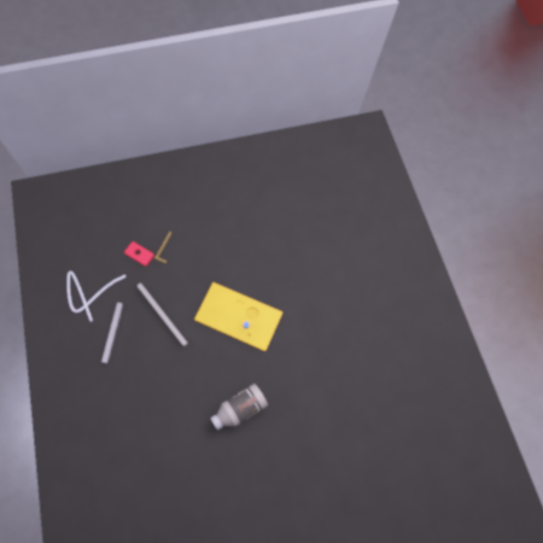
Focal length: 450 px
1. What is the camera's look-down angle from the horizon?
about 67 degrees
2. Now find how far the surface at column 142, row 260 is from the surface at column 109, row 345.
about 23 cm
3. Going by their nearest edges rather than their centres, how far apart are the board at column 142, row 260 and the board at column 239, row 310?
about 17 cm
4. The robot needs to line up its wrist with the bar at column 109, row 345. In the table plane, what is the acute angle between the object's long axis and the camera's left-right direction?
about 82 degrees
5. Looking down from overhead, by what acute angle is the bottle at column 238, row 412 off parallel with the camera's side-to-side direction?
about 33 degrees
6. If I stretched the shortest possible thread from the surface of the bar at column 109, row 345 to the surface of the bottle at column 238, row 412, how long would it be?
about 28 cm
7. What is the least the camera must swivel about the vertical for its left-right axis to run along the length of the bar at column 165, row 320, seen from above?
about 50 degrees
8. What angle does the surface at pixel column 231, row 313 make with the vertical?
about 90 degrees
